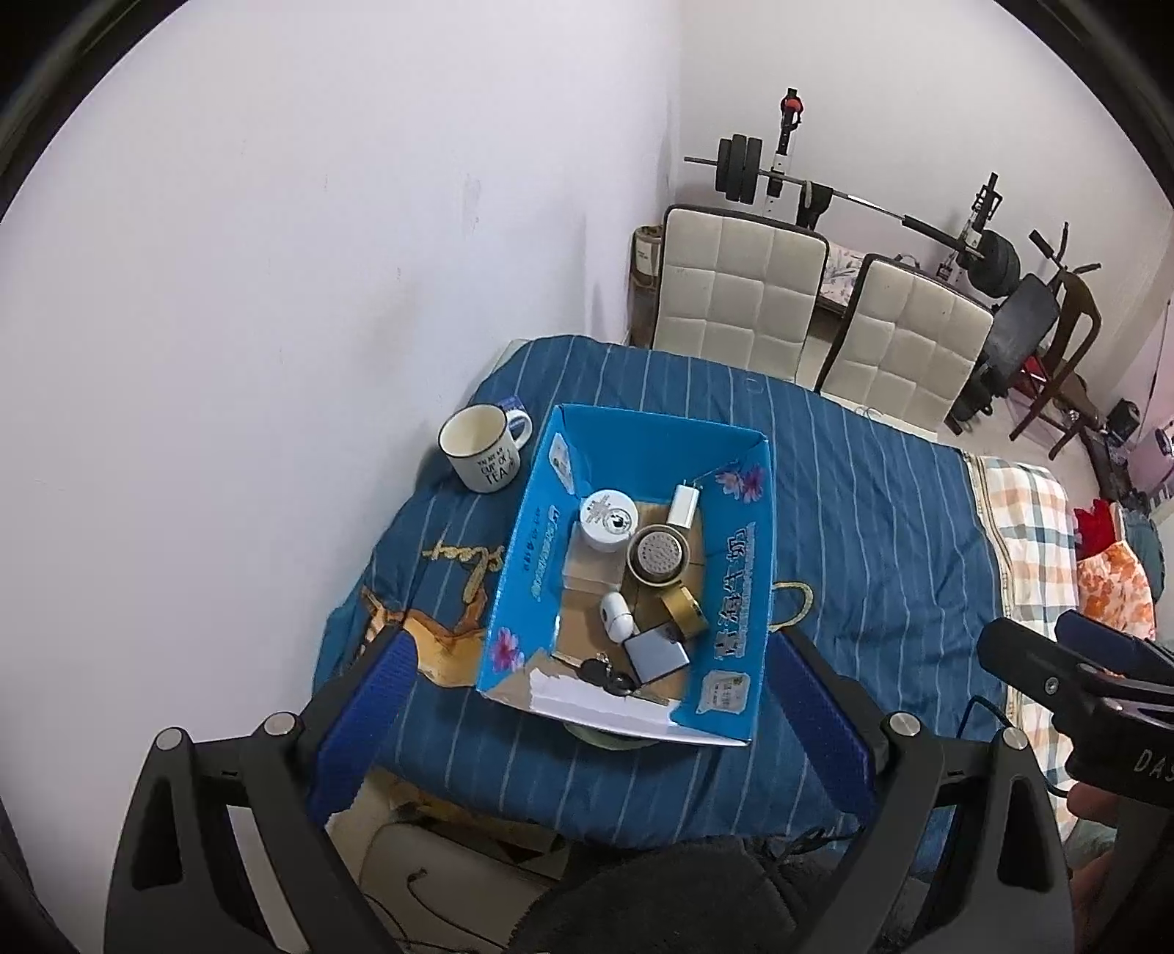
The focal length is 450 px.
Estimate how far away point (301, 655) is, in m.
0.45
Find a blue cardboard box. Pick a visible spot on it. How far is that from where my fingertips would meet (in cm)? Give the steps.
Where the fingertips would meet: pixel (583, 614), depth ≈ 13.1 cm
Blue cardboard box: pixel (588, 448), depth ≈ 56.9 cm
Forward = object depth − fingertip depth = 56.9 − 13.1 = 43.8 cm
Right of the fingertips ≈ 0.6 cm
Down from the fingertips ≈ -9.5 cm
Distance = √(forward² + right² + down²) = √(43.8² + 0.6² + (-9.5)²) = 44.8 cm
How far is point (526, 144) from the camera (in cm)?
60.0
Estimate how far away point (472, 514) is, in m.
0.59
